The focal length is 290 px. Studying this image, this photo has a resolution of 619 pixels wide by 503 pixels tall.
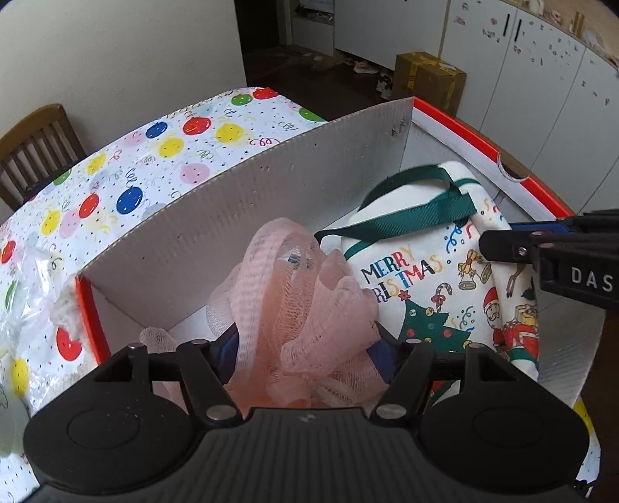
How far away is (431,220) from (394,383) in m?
0.14

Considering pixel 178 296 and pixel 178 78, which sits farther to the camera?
pixel 178 78

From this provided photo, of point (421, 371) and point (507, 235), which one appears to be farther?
point (507, 235)

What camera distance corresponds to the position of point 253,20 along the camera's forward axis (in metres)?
2.01

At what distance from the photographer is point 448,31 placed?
3.803 feet

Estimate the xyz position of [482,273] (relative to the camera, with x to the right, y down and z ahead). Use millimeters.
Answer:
(118, 10, 169)

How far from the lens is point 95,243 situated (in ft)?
0.88

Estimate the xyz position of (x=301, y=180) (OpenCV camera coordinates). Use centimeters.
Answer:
(-0.4, -5.4, 19.8)

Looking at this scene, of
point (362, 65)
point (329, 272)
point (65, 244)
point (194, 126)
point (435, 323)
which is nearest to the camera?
point (329, 272)

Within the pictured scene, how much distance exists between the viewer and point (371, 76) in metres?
1.99

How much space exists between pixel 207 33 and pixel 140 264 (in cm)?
112.0

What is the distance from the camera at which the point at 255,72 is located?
6.724ft

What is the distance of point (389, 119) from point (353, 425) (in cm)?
22.1

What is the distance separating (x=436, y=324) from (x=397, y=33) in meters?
2.08

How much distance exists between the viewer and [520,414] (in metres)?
0.05

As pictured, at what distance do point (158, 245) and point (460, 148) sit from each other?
8.85 inches

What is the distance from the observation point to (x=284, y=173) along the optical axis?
0.18m

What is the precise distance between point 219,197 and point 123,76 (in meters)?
1.04

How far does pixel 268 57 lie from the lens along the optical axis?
2214 mm

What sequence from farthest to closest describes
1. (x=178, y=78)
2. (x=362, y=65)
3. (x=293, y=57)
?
(x=293, y=57), (x=362, y=65), (x=178, y=78)

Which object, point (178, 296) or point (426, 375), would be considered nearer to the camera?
point (426, 375)

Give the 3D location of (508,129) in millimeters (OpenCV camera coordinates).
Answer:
(1172, -748, 1263)

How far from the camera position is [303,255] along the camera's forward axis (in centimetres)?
13.1
